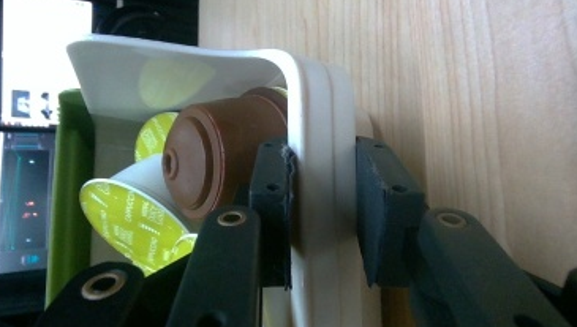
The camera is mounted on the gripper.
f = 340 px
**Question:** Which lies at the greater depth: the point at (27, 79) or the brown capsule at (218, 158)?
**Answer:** The point at (27, 79).

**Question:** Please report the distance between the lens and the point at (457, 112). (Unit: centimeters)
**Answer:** The depth is 11.8 cm.

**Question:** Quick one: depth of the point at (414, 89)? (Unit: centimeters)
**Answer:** Around 13.6 cm.

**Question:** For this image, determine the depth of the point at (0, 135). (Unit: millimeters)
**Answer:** Maybe 1676 mm.

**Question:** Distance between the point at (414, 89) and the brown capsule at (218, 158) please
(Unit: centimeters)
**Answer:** ~8.8 cm

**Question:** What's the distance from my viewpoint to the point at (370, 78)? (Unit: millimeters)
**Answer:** The depth is 161 mm.

